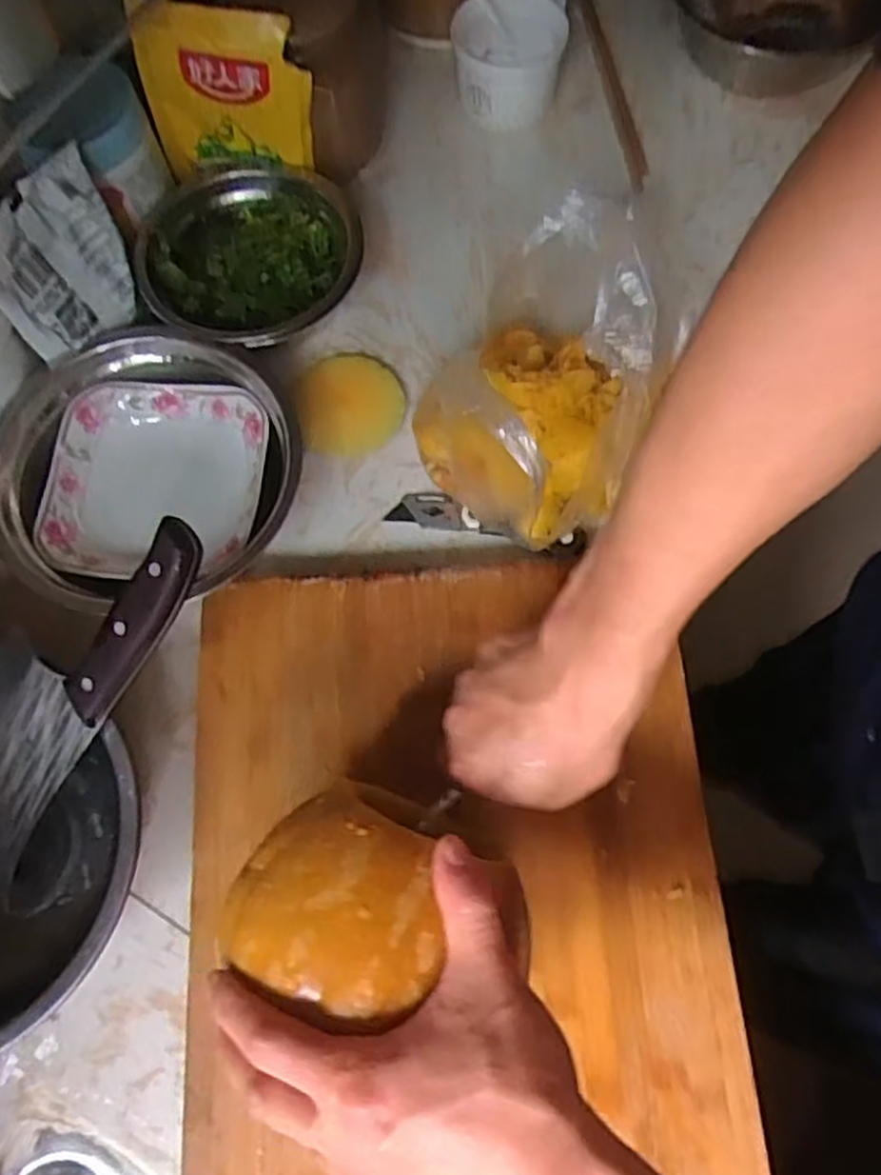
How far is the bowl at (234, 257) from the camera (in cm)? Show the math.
Opposite edges: (133, 253), (363, 253)
Real size ≈ 18.2 cm
Size in the image = 363 − 133 = 230 px
Focal length ≈ 750 px
Distance from the camera = focal length × real size ÷ size in the image = 750 × 18.2 ÷ 230 = 59.3 cm
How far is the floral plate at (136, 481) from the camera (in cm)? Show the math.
Opposite edges: (46, 481), (262, 481)
Real size ≈ 15.6 cm
Size in the image = 262 − 46 = 216 px
Distance from the camera = focal length × real size ÷ size in the image = 750 × 15.6 ÷ 216 = 54.2 cm
